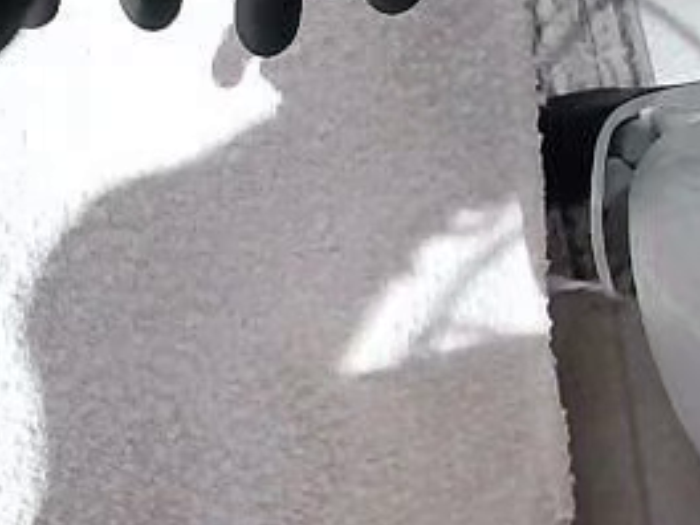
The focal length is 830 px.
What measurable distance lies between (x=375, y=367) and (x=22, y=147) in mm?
192

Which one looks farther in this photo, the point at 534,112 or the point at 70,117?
the point at 534,112

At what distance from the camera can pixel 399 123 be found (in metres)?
0.395

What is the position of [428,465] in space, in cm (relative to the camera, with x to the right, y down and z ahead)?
(3.5, 9.7, 42.6)

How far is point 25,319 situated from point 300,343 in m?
0.126

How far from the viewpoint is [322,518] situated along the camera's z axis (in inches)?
15.59

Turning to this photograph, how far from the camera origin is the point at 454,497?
437 mm

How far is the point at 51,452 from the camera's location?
0.319 metres

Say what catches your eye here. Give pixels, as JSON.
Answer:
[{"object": "pale textured rug", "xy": [250, 356]}]

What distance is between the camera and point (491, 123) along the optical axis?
16.65 inches

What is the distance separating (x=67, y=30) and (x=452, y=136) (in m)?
0.187

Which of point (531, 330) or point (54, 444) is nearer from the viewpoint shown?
point (54, 444)

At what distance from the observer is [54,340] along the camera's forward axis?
1.041ft

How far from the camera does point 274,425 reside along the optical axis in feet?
1.237

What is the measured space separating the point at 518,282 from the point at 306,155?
0.134 metres

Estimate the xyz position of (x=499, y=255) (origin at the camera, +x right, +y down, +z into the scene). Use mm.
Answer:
(70, -4, 436)

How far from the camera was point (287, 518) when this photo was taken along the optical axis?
1.266ft
